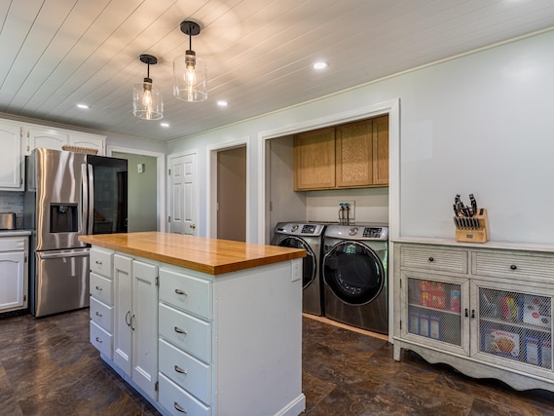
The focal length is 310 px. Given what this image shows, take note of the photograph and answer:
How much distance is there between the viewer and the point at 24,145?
3.60 m

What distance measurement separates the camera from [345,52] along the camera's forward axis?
2.25m

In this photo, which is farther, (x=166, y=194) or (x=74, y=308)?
(x=166, y=194)

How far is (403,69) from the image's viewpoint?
8.40 feet

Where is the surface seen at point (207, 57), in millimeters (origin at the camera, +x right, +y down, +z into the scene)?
(-515, -1116, 2311)

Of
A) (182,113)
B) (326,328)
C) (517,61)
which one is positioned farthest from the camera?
(182,113)

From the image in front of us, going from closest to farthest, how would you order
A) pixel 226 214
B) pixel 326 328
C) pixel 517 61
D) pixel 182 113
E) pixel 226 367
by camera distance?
pixel 226 367 < pixel 517 61 < pixel 326 328 < pixel 182 113 < pixel 226 214

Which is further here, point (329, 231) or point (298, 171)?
point (298, 171)

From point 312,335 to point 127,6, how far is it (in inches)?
112

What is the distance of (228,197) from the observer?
4841 mm

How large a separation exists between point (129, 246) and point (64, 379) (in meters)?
1.12

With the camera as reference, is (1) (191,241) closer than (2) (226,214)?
Yes

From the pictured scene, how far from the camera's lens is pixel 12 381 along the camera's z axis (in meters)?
2.10

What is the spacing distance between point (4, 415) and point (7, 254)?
2153 millimetres

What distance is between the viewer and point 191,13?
5.76 feet

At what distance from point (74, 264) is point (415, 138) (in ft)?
12.6

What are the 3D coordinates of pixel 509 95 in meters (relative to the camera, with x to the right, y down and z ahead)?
(1.61, -0.77, 2.14)

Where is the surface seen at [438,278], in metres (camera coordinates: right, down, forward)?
(1.14, 0.50, 2.19)

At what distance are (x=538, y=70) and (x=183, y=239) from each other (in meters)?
2.71

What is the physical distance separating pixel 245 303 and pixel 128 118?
11.0 ft

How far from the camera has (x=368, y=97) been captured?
9.29ft

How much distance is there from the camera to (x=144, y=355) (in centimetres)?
181

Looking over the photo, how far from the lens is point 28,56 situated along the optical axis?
229 centimetres
